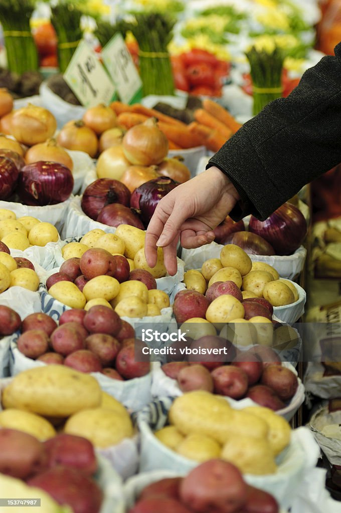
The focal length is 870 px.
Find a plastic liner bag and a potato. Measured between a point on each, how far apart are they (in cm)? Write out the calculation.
Plastic liner bag: at (181, 465), depth ~ 93.8 cm
Potato: at (101, 426), depth ~ 95.5 cm
Difference in the image plane ~ 9.6 cm
Depth difference = 95.5 - 93.8 = 1.7 cm
Distance = sqrt(difference in the image plane**2 + depth difference**2) = sqrt(9.6**2 + 1.7**2) = 9.7 cm
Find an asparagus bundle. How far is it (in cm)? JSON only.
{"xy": [265, 76], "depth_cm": 230.3}
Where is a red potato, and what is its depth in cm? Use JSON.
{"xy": [71, 453], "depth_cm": 90.3}
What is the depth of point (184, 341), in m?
1.14
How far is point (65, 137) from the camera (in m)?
1.88
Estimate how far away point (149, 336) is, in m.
1.18
